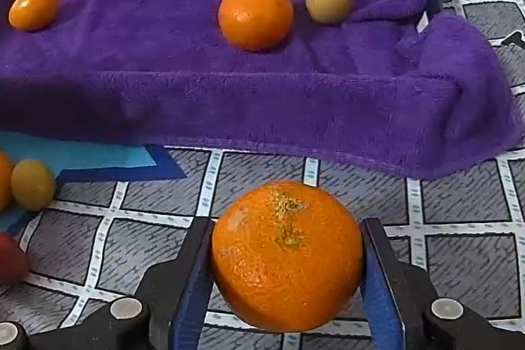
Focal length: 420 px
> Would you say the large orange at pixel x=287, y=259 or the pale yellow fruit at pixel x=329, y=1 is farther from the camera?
The pale yellow fruit.
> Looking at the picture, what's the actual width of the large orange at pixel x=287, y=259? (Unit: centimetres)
4 cm.
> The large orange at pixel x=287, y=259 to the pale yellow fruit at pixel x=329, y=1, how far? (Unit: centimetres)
16 cm.
